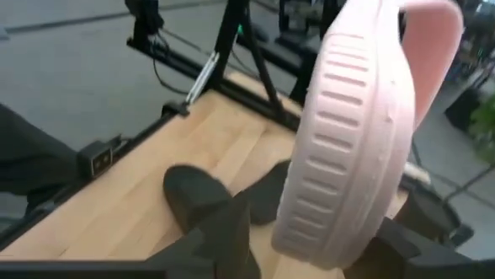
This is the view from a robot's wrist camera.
Please estimate the fingertips' distance from the pink slide. (Unit: centimetres) Tell me briefly.

The distance from the fingertips to the pink slide is 6.0 centimetres.

